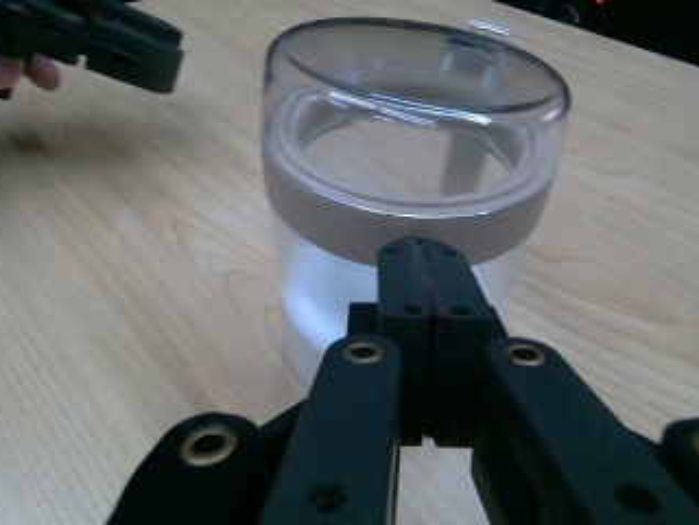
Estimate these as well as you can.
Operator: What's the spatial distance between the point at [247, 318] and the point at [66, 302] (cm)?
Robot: 7.4 cm.
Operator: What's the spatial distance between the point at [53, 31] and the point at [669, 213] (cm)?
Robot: 31.7 cm.
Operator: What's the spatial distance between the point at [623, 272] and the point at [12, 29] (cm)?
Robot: 28.5 cm.
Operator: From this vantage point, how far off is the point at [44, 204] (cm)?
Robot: 24.4 cm.
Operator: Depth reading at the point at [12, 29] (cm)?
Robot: 19.7 cm.
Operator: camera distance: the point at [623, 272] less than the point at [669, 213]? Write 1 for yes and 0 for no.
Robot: 1
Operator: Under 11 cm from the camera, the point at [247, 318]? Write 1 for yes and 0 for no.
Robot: 0
